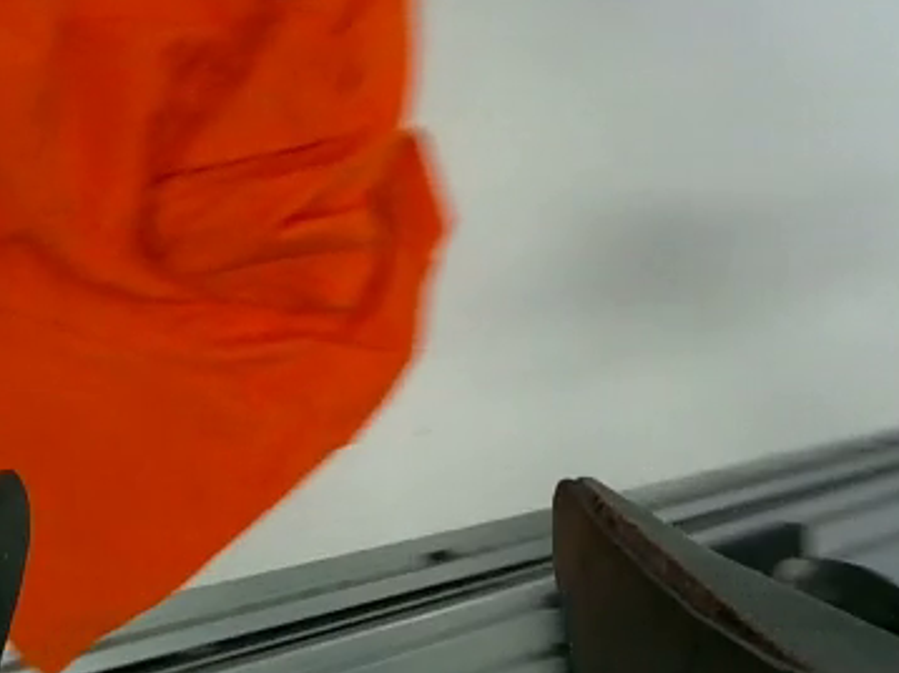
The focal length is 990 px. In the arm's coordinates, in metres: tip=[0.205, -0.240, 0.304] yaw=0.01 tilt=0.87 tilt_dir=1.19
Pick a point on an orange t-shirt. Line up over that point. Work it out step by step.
Orange t-shirt: at (56, 28)
Going straight down, the gripper lands at: (35, 356)
Offset right in the image ≈ 0.009 m
Offset up in the image ≈ 0.135 m
Image right, in the arm's axes = (cos(yaw), sin(yaw)) = (cos(0.01), sin(0.01)) = (1.000, 0.010)
Image up, in the arm's axes = (-sin(yaw), cos(yaw)) = (-0.010, 1.000)
Move = offset right × image right + offset up × image up = 0.009 × (1.000, 0.010) + 0.135 × (-0.010, 1.000) = (0.008, 0.135) m
Goal = tip + move = (0.205, -0.240) + (0.008, 0.135) = (0.213, -0.105) m
Distance to move = √(0.008² + 0.135²) = 0.135 m
Lined up to begin with (within 0.02 m)? 0.135 ≥ 0.02, so no
